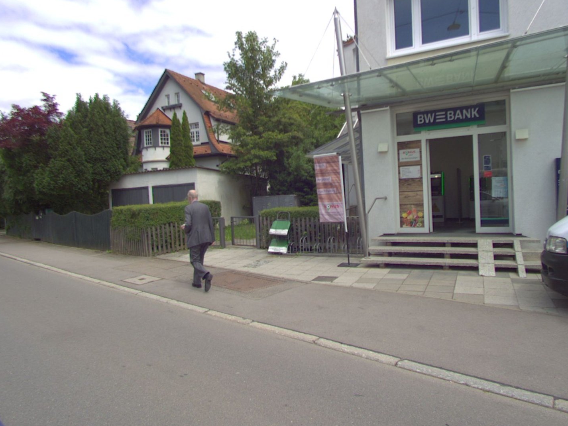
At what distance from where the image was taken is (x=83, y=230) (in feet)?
46.1

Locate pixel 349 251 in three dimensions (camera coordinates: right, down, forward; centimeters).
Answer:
(165, 95, 1002)

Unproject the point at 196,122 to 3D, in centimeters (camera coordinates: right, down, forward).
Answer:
(-597, -603, 2708)

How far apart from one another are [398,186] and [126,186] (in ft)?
43.8

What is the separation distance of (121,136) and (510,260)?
53.4 feet

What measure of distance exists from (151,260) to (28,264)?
3945 millimetres

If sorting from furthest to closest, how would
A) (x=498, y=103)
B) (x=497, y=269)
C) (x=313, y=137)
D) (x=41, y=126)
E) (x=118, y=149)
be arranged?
1. (x=313, y=137)
2. (x=118, y=149)
3. (x=41, y=126)
4. (x=498, y=103)
5. (x=497, y=269)

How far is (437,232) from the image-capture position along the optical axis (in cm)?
934

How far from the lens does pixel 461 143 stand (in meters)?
13.0

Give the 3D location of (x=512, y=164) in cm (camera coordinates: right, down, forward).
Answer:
(570, -117, 984)

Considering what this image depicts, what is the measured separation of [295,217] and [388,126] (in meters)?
3.20

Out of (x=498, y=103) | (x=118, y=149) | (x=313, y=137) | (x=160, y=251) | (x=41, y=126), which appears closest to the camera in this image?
(x=498, y=103)

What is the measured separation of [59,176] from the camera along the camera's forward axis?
52.1 feet

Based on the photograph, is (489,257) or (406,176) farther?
(406,176)

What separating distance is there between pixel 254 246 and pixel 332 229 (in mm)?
2408

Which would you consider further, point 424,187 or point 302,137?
point 302,137

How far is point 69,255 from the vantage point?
487 inches

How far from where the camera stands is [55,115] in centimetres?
1770

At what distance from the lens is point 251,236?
43.9 ft

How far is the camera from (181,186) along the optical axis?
16.9 meters

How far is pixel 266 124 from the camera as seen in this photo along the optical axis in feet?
59.5

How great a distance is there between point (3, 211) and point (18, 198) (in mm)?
4961
